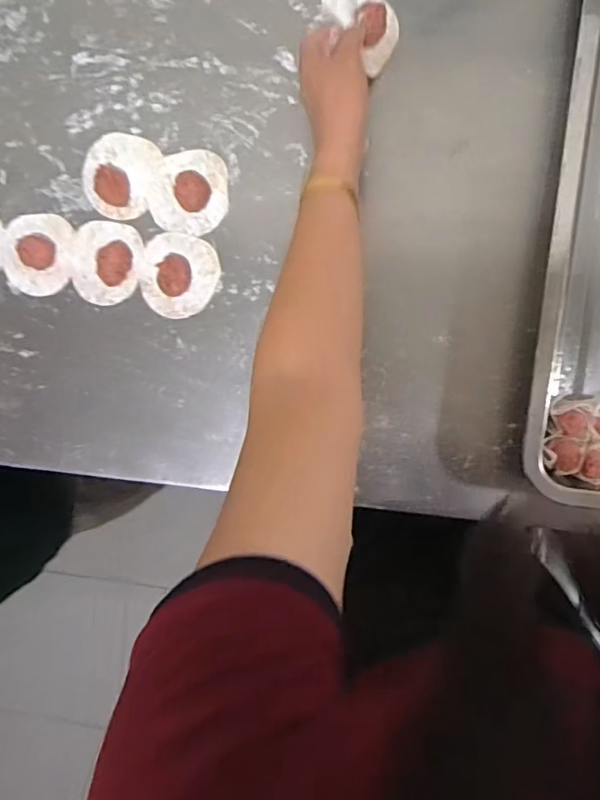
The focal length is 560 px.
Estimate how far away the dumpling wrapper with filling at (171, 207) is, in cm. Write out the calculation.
Edges: (194, 149), (195, 236)
Physical span ≈ 8.5 cm
Span in the image = √((195 − 194)² + (236 − 149)²) = 87 px
Distance = focal length × physical span / span in the image = 560 × 8.5 / 87 = 54.7 cm
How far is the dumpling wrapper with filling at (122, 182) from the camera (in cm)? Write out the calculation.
Edges: (122, 133), (122, 221)
Physical span ≈ 8.7 cm
Span in the image = 221 − 133 = 88 px
Distance = focal length × physical span / span in the image = 560 × 8.7 / 88 = 55.4 cm
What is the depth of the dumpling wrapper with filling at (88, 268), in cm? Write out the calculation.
Edges: (107, 221), (107, 306)
Physical span ≈ 8.6 cm
Span in the image = 306 − 221 = 85 px
Distance = focal length × physical span / span in the image = 560 × 8.6 / 85 = 56.7 cm
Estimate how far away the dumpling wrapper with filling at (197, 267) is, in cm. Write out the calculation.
Edges: (180, 234), (180, 320)
Physical span ≈ 8.4 cm
Span in the image = 320 − 234 = 86 px
Distance = focal length × physical span / span in the image = 560 × 8.4 / 86 = 54.7 cm
